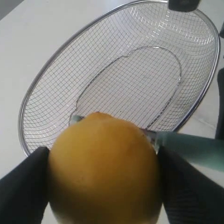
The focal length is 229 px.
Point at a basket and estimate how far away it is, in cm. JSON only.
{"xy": [45, 88], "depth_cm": 34.6}
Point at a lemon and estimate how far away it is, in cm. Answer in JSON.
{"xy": [104, 168], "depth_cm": 8.9}
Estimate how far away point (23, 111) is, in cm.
31.1
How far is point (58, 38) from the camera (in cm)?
45.9
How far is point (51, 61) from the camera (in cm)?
34.5
